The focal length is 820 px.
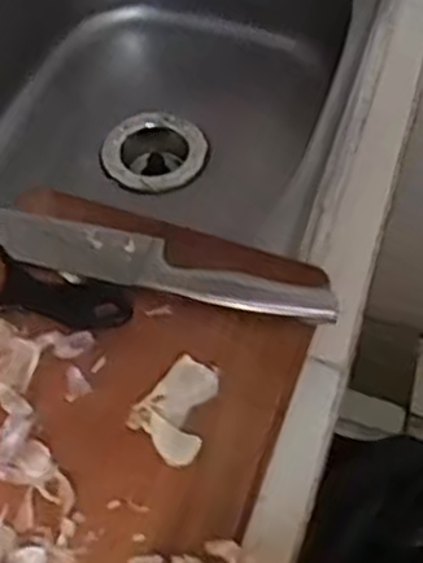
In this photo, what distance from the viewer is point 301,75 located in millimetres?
889

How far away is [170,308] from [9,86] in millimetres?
534

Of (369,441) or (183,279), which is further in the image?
(369,441)

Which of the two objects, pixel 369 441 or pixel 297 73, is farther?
pixel 297 73

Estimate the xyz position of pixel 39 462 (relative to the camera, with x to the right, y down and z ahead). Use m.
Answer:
(-0.090, 0.093, 0.446)

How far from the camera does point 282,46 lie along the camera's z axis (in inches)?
34.60

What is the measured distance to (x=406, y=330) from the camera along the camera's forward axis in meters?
1.549

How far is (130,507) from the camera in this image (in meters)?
0.453

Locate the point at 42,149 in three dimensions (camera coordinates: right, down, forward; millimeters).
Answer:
(-172, -134, 829)

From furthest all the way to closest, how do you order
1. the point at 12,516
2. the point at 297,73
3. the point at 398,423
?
the point at 398,423 > the point at 297,73 > the point at 12,516

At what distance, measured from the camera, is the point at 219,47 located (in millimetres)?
904

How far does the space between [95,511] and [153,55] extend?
607mm

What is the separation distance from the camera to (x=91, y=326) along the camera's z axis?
1.688ft

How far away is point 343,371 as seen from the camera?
20.79 inches

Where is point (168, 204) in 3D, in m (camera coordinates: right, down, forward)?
(-0.043, -0.077, 0.809)

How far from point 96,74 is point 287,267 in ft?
1.668

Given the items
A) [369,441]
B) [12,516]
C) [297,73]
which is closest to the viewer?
[12,516]

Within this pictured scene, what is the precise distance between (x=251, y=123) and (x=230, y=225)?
0.180 meters

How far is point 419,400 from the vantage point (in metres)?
1.521

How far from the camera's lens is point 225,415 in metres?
0.475

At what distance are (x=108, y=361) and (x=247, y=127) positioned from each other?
50.4 cm

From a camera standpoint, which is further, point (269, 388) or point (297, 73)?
point (297, 73)

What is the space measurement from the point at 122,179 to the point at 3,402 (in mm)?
367
